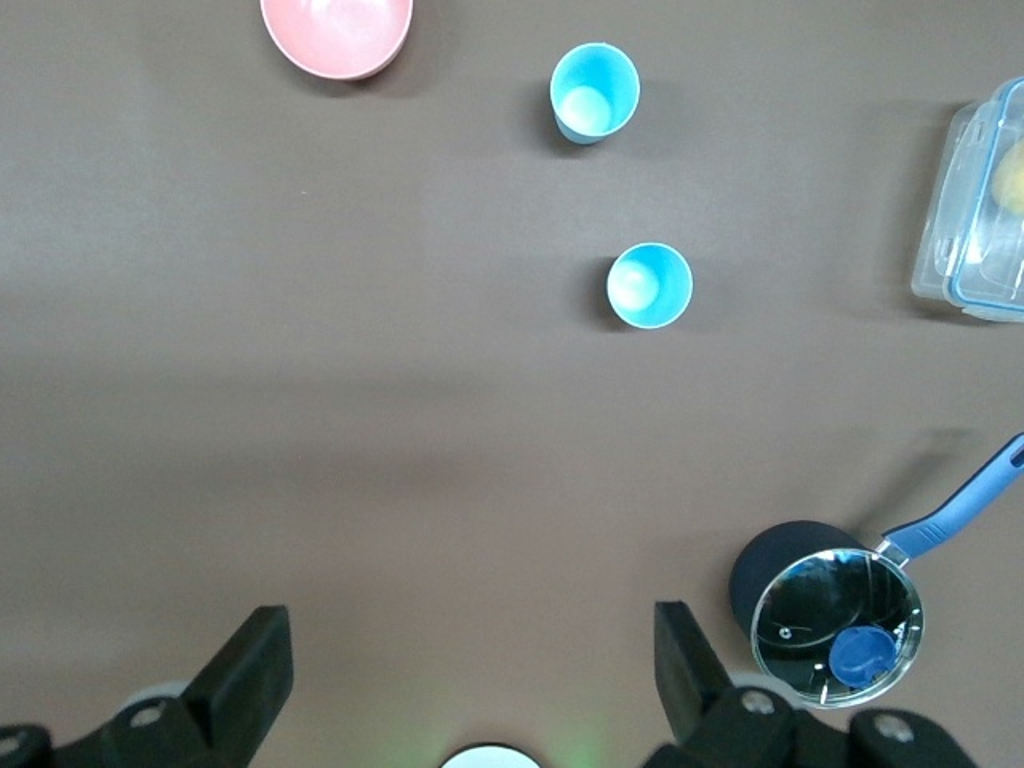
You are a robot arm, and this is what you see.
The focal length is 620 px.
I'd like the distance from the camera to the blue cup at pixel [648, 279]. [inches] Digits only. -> 24.3
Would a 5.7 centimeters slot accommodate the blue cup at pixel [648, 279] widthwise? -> no
